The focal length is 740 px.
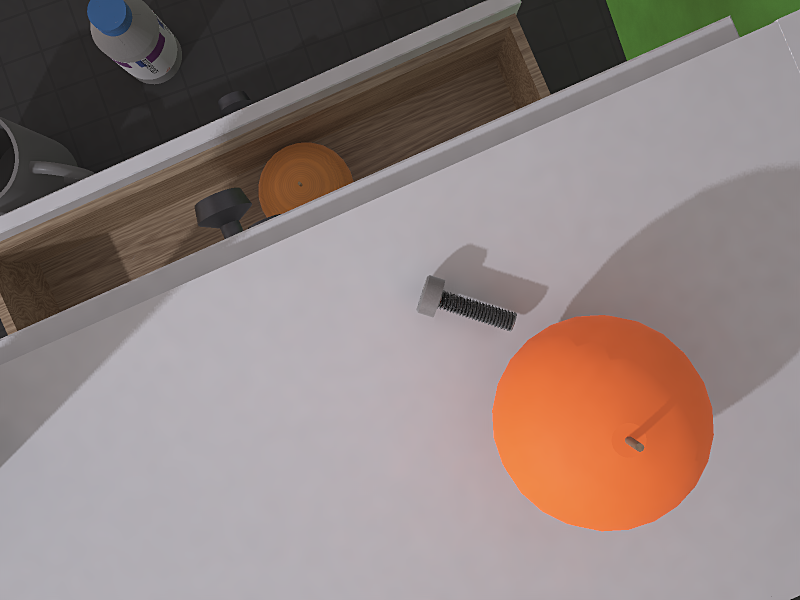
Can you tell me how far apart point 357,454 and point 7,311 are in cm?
40.9

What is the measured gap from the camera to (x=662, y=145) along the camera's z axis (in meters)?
0.289

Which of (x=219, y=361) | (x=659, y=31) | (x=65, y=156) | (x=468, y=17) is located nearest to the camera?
(x=219, y=361)

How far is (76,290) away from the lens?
663 mm

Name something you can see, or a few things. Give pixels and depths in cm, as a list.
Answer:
- bolt (461, 305): 28.0 cm

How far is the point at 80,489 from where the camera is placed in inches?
11.47

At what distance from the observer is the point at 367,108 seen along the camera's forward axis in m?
0.629

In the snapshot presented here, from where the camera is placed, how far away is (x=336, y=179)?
59.6 cm

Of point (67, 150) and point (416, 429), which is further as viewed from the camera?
point (67, 150)

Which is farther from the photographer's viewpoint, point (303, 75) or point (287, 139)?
point (303, 75)

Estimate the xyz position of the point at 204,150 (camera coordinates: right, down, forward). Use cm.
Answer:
(-15.1, -11.6, 57.4)

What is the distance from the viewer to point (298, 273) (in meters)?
0.290

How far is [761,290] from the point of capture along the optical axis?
0.290m

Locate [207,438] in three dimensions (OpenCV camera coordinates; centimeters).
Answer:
(-7.6, 5.4, 29.1)

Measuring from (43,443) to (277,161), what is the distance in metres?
0.352

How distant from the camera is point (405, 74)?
1.896 ft

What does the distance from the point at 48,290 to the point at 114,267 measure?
2.38 inches

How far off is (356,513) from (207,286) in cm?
10.7
